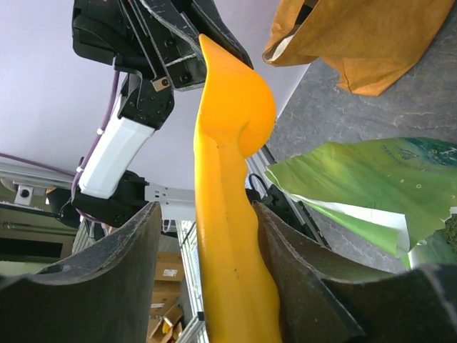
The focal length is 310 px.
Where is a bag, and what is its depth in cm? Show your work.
Pixel: (369, 36)
Edges: (266, 47), (427, 47)
Size in the image = 427 − 266 = 161 px
Physical size ≈ 25.6 cm
Depth = focal length × physical size ÷ size in the image = 310 × 25.6 ÷ 161 = 49.3 cm
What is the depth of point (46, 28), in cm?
63.5
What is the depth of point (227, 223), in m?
0.111
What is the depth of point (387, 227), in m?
0.210
